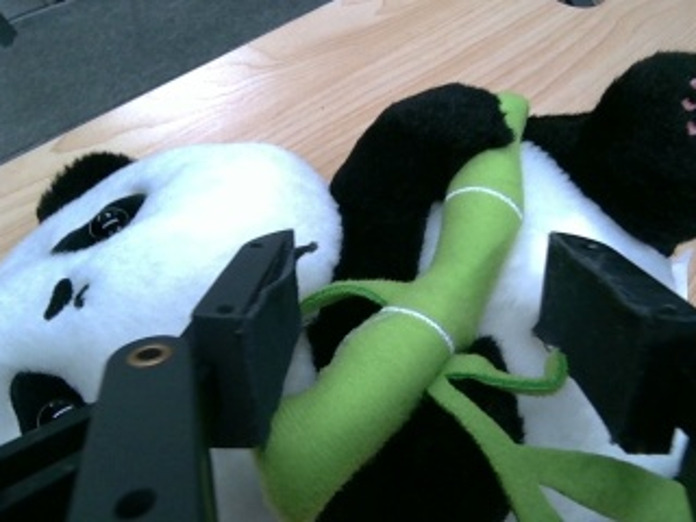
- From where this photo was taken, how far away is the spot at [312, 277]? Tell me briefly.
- Looks like 12.0 centimeters.
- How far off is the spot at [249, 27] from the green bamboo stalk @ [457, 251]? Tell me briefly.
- approx 132.6 centimeters
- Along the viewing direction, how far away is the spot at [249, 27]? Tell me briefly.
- 124.8 centimeters or so.
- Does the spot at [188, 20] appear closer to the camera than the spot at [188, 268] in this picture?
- Nope.
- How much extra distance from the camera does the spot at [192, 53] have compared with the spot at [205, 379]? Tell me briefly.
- Something like 112.8 centimeters.
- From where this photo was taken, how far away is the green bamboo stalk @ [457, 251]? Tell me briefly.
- Roughly 10.5 centimeters.
